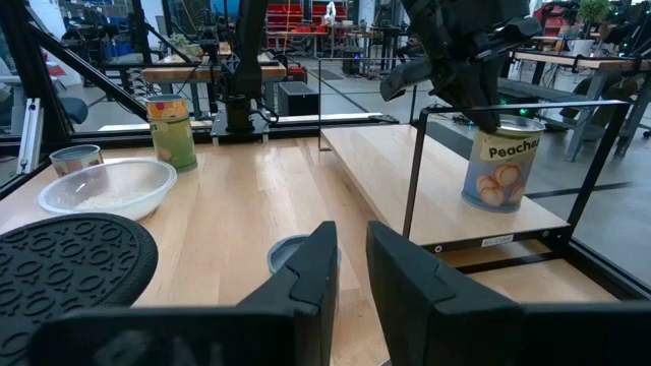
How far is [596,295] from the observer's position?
0.325 metres

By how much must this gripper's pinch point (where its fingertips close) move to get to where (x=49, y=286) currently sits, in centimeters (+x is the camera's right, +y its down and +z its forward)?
(-15.0, 3.4, 5.9)

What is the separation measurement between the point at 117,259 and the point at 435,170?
42.0cm

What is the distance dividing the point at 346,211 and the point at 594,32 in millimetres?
3696

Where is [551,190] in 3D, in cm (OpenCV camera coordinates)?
(160.9, 4.6, 228.8)

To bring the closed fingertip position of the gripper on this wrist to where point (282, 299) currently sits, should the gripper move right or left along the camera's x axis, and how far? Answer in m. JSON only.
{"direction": "left", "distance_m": 0.017}

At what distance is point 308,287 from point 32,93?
0.757 meters

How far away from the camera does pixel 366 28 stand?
425.4 cm

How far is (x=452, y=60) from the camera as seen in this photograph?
0.327 metres

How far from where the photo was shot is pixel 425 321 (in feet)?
0.201

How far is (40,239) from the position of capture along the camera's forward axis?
19.8cm

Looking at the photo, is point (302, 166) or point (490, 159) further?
point (302, 166)

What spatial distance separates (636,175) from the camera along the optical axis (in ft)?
8.254

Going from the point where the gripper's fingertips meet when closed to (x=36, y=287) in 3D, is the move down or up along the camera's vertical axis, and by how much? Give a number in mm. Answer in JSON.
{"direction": "down", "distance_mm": 34}

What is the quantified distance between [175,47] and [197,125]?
169.9 cm

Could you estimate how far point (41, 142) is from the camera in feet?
2.013

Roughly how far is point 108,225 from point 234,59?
20.96 inches

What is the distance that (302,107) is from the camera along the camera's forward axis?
2.212 m

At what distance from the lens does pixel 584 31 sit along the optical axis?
2933mm

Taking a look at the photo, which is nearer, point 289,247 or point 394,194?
point 289,247

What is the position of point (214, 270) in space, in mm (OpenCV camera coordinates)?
(-115, 93, 353)

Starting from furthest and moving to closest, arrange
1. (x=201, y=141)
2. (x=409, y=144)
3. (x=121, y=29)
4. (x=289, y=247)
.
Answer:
(x=121, y=29), (x=201, y=141), (x=409, y=144), (x=289, y=247)

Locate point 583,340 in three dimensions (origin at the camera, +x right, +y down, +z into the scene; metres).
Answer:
(0.028, 0.017, 0.035)

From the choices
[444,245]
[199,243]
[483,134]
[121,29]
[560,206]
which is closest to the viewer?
[444,245]

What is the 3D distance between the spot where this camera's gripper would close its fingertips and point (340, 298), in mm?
230

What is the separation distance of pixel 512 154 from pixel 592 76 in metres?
3.389

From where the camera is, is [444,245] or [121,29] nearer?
[444,245]
